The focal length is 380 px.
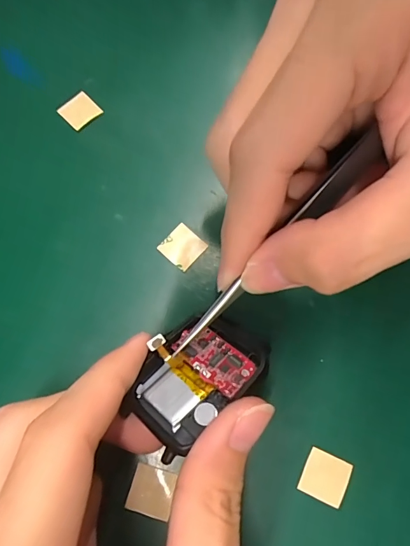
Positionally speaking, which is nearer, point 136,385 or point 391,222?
point 391,222

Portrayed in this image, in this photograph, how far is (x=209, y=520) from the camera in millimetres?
99

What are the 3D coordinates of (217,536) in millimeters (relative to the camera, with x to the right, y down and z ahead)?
(3, 67, 97)

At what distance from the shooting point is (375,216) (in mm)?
100

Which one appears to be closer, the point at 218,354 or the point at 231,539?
the point at 231,539

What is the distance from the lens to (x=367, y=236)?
0.100 m

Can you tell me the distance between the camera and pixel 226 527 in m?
0.099

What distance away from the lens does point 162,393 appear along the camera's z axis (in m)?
0.127

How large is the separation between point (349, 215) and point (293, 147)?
25 millimetres

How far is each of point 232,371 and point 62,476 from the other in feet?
0.193

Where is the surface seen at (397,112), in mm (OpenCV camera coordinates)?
(51, -43, 101)

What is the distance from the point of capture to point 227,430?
0.107 metres

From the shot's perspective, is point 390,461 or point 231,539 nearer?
point 231,539

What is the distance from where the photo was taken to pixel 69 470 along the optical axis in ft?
0.301

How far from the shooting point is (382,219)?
0.324 feet

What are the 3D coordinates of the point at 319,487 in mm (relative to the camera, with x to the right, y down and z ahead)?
(40, 75, 133)

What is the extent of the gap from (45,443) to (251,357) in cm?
6.8

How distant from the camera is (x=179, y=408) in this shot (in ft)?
0.402

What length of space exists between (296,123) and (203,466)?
9.4cm
